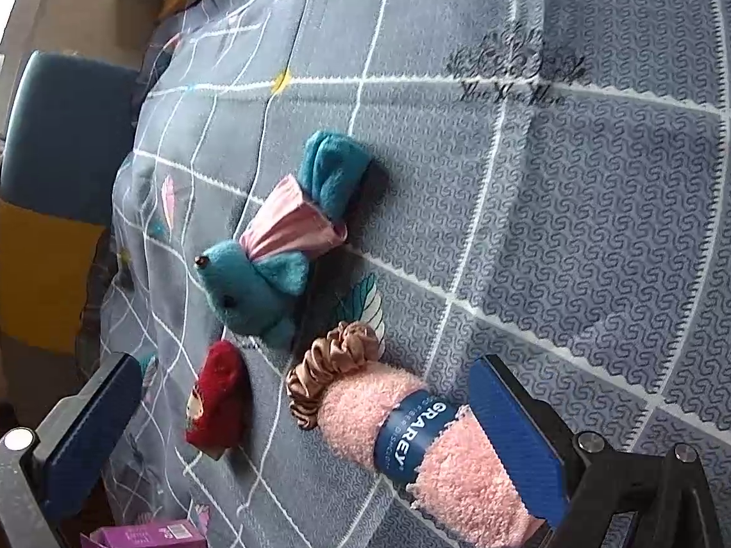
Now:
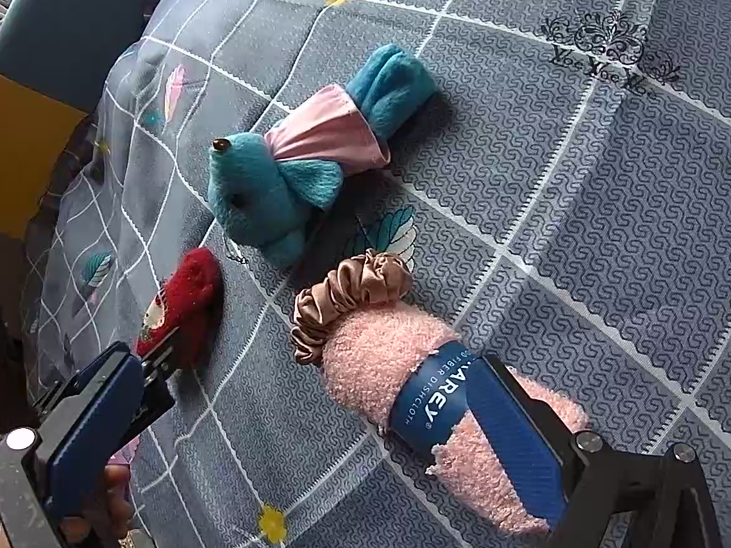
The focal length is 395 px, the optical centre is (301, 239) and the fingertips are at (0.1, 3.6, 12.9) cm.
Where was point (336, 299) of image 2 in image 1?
[315, 375]
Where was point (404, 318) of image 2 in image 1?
[371, 380]
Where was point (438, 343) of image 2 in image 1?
[400, 397]
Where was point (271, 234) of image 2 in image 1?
[265, 323]
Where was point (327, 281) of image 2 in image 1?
[305, 360]
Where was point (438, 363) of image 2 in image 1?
[402, 414]
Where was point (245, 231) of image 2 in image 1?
[243, 325]
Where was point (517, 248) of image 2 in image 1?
[463, 293]
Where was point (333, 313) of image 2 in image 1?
[316, 386]
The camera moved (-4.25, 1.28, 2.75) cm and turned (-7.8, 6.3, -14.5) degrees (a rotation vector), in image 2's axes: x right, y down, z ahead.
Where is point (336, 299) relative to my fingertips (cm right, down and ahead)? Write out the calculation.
In image 1: (315, 375)
Lens distortion: small
With the camera's turn undone = (315, 375) rotated by (7.8, -6.3, 14.5) degrees = (245, 312)
Disparity in x = 245 − 336 = -91 px
Pixels from centre = 245 − 301 = -56 px
Depth = (focal length × move right − pixels from centre × move ahead) / disparity = (395 × (-4.25) − (-56) × 2.75) / (-91) = (-1678.75 − (-154)) / (-91) = -1524.75 / (-91) = 16.8 cm
Right of the camera = (x − centre x) × depth / focal length = (336 − 301) × 16.8 / 395 = 1.5 cm
Down from the camera = (y − centre y) × depth / focal length = (299 − 239) × 16.8 / 395 = 2.6 cm
Offset = (right, down, depth) − fingertips = (1.5, 2.6, 16.8) − (0.1, 3.6, 12.9) = (1.4, -1.0, 3.9) cm
Would the fingertips close on that exact spot? no
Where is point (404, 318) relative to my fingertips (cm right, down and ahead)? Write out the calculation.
In image 1: (371, 380)
Lens distortion: small
With the camera's turn undone = (371, 380) rotated by (7.8, -6.3, 14.5) degrees = (296, 328)
Disparity in x = 296 − 404 = -108 px
Pixels from centre = 296 − 301 = -5 px
Depth = (focal length × move right − pixels from centre × move ahead) / disparity = (395 × (-4.25) − (-5) × 2.75) / (-108) = (-1678.75 − (-13.75)) / (-108) = -1665 / (-108) = 15.4 cm
Right of the camera ≈ 4.2 cm
Down from the camera ≈ 3.2 cm
Offset = (right, down, depth) − fingertips = (4.2, 3.2, 15.4) − (0.1, 3.6, 12.9) = (4.1, -0.4, 2.5) cm
Would the fingertips close on that exact spot? no
